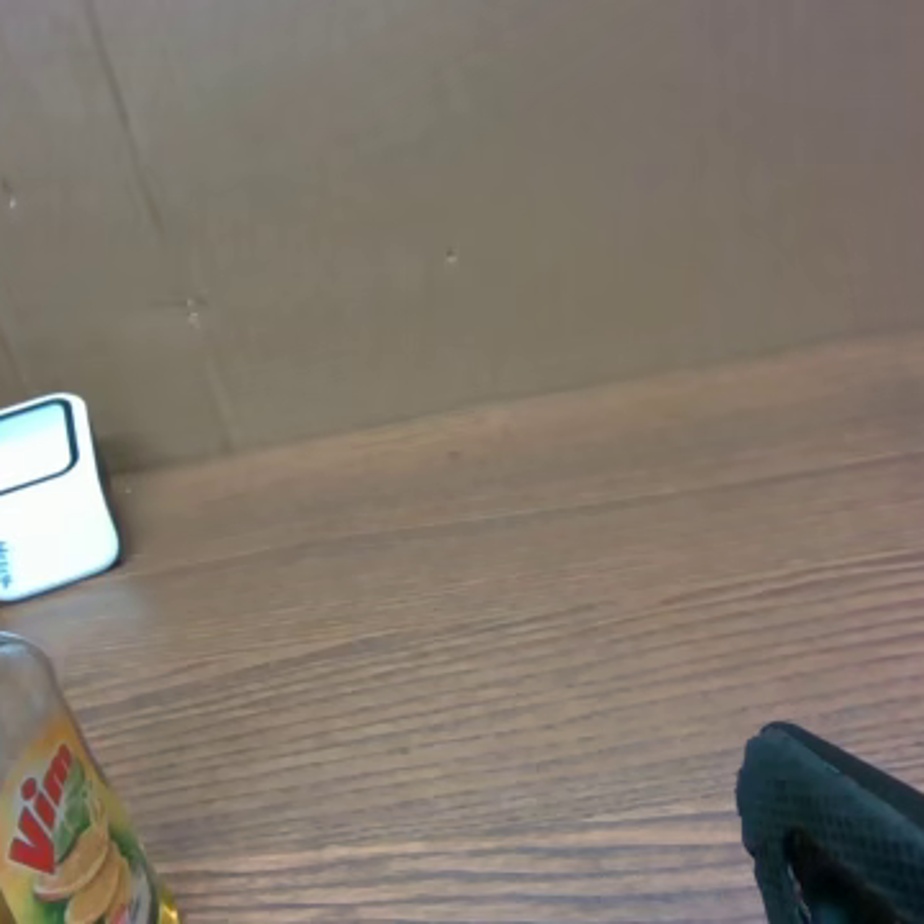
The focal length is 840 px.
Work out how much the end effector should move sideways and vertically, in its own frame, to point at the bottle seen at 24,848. You'd move 0.086 metres to the left and 0.115 metres down.
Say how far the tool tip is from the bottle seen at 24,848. My estimate: 0.167 metres.
